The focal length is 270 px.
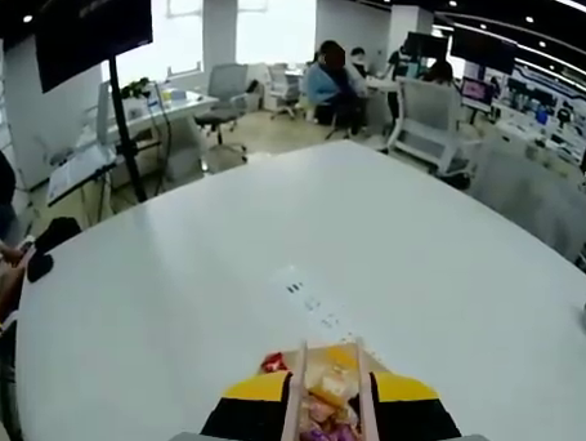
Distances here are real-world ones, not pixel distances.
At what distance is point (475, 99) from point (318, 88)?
145.0 centimetres

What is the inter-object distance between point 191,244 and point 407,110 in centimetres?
162.9

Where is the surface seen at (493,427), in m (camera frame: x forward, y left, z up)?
(0.201, -0.251, -0.265)

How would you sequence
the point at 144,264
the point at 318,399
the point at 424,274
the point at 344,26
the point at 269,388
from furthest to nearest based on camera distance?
the point at 344,26 → the point at 144,264 → the point at 424,274 → the point at 318,399 → the point at 269,388

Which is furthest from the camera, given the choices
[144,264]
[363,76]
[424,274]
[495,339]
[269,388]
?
[363,76]

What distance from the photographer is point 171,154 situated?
95.47 inches

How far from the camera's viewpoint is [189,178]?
244.9cm

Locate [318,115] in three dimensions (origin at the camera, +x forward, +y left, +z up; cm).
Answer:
(228.5, -20.5, 93.3)

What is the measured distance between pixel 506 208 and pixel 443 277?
0.462m

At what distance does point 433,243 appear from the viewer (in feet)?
1.677

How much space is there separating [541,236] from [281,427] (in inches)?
36.01

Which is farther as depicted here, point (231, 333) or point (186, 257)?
point (186, 257)

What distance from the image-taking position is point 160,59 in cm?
343.0

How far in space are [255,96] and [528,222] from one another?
4646 millimetres

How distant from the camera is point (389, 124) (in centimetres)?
212.1

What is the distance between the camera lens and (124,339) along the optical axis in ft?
1.125

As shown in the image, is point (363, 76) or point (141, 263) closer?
point (141, 263)

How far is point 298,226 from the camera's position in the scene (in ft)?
1.859

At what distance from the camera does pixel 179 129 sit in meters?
2.367

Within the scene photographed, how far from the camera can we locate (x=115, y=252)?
0.514 metres

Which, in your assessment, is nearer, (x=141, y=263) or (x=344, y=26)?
(x=141, y=263)

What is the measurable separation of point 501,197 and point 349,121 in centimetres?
170.7

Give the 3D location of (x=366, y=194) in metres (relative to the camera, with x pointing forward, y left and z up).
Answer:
(0.673, -0.185, 0.069)
